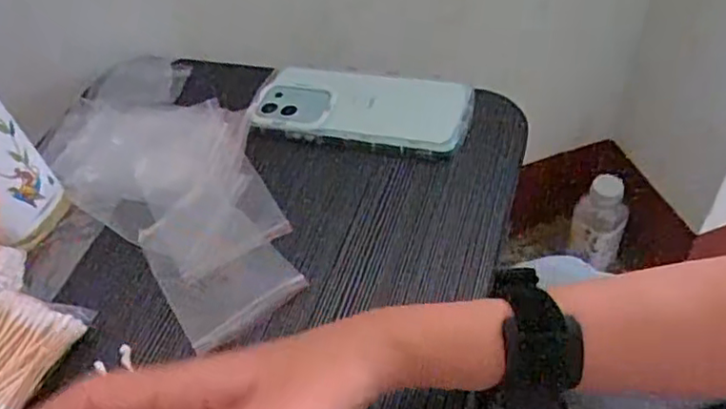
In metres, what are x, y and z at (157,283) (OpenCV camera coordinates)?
(-0.130, 0.050, 0.385)

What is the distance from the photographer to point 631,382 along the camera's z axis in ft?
1.003

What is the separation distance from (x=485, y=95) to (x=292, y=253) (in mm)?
193

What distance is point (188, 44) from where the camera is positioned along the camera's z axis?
2.078 feet

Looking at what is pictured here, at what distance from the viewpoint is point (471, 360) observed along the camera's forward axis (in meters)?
0.276

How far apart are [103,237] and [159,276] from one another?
58 mm

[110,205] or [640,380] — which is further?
[110,205]

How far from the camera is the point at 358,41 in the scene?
0.642 metres

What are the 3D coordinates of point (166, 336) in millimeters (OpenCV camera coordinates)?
(-118, 79, 364)

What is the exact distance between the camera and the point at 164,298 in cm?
37.8

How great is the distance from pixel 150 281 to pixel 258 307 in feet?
0.257

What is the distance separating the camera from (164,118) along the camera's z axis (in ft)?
1.589

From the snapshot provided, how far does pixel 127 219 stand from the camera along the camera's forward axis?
0.423 m

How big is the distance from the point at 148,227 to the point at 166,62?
18.6 centimetres

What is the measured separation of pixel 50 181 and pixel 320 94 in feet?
0.674

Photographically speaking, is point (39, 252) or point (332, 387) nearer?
point (332, 387)

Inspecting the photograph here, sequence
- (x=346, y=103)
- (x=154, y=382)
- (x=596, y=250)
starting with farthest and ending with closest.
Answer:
(x=596, y=250) > (x=346, y=103) > (x=154, y=382)

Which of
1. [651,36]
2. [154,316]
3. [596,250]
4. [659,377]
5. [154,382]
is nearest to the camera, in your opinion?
[154,382]

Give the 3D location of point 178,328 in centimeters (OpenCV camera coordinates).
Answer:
(-11.1, 7.4, 36.5)

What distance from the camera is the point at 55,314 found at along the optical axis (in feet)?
1.191

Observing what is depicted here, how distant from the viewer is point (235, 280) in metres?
0.380

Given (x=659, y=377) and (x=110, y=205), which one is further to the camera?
(x=110, y=205)

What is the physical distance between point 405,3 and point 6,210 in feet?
1.254
